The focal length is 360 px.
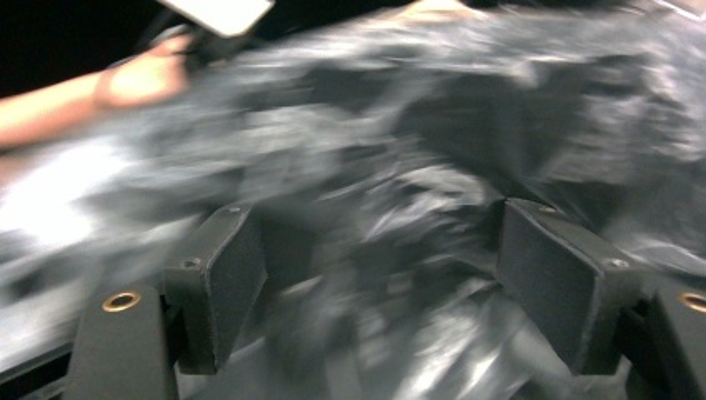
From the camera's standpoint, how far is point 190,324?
68 millimetres

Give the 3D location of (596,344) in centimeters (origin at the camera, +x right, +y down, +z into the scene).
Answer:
(4.6, 2.7, 6.8)

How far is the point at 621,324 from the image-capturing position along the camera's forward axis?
0.216ft

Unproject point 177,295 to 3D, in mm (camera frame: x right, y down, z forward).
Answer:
(-32, 18, 66)

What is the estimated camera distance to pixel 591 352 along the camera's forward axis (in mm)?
69

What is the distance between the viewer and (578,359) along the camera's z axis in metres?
0.070

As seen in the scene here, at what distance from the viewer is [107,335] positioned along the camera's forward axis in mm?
55

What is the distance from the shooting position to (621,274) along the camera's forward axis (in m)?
0.063

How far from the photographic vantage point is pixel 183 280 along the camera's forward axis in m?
0.065

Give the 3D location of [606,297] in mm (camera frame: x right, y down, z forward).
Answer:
(46, 18, 65)

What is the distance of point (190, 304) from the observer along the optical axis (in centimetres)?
6.7

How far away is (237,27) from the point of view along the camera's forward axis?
305 mm
